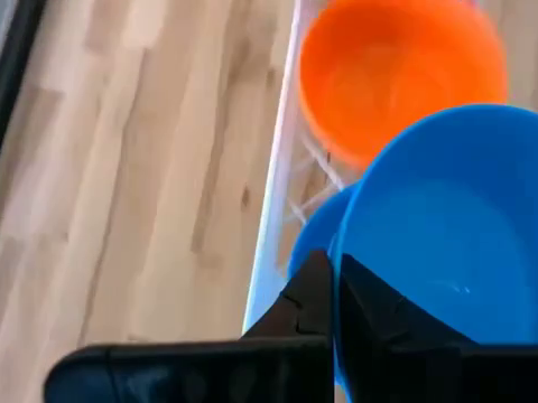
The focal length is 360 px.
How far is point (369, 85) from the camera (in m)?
0.245
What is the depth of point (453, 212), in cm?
15.3
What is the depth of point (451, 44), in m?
0.229
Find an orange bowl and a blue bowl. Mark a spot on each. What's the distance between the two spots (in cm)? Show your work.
Orange bowl: at (404, 56), depth ~ 24.5 cm
Blue bowl: at (495, 223), depth ~ 15.4 cm
Gap across the image ~ 11.0 cm
Depth gap = 24.5 - 15.4 = 9.1 cm
Total distance = sqrt(gap across the image**2 + depth gap**2) = sqrt(11.0**2 + 9.1**2) = 14.3 cm
